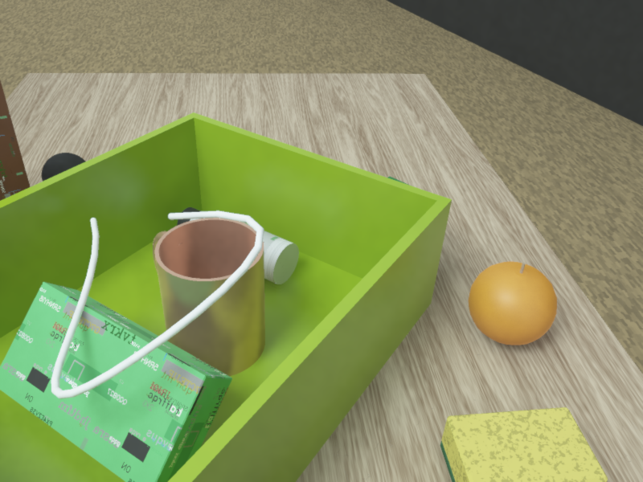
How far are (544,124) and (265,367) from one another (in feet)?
8.209

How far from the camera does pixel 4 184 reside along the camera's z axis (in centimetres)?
55.4

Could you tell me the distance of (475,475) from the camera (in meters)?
0.391

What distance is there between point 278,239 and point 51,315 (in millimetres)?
220

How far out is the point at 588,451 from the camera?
0.410 meters

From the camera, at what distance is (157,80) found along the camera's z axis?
103.4 centimetres

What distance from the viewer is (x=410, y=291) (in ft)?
1.649

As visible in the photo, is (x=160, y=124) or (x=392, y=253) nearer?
(x=392, y=253)

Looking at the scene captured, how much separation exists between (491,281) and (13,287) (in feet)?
1.358

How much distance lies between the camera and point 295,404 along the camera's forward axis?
36.7 centimetres

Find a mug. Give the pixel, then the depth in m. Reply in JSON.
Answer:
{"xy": [231, 316], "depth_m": 0.456}

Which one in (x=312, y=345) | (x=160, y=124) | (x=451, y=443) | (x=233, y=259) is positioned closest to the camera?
(x=312, y=345)

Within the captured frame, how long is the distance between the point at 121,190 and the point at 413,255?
0.967 feet

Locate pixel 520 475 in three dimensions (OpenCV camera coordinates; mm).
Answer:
(132, 156, 393)

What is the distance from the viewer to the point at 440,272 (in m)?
0.624

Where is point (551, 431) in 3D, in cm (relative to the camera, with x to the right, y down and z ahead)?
(16.5, 13.7, 42.2)

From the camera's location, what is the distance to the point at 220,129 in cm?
61.6

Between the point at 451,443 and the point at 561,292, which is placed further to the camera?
the point at 561,292
